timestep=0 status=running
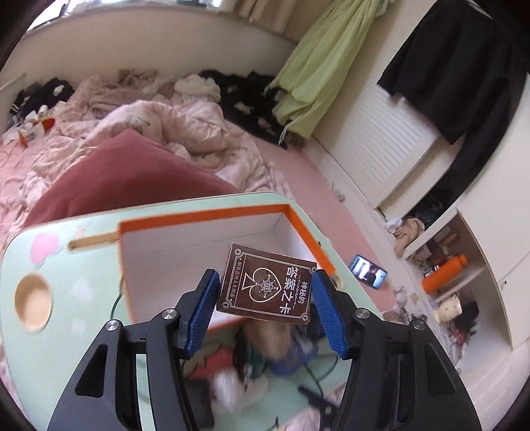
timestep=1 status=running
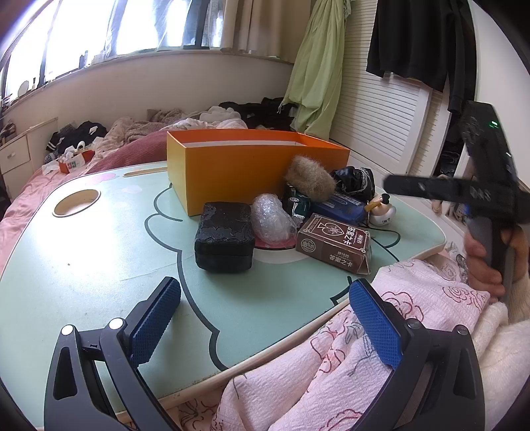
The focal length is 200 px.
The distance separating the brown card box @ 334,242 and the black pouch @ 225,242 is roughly 0.081 m.
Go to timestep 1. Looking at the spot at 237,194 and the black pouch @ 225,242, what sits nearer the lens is the black pouch @ 225,242.
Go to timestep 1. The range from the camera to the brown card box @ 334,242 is 0.145 m.
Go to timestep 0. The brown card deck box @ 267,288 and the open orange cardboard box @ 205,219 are 0.162 m apart.
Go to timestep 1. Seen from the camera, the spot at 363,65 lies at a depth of 0.737 m.
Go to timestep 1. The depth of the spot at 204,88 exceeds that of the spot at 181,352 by 1.027 m.
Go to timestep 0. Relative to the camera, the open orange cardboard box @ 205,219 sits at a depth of 0.246 m.
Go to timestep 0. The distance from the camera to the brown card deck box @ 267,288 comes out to 0.107 m.
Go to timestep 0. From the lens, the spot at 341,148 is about 0.920 m away.
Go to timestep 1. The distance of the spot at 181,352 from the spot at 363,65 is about 1.252 m.
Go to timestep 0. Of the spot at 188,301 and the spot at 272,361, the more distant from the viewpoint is the spot at 272,361.
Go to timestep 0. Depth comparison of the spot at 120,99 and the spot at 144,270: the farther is the spot at 120,99.
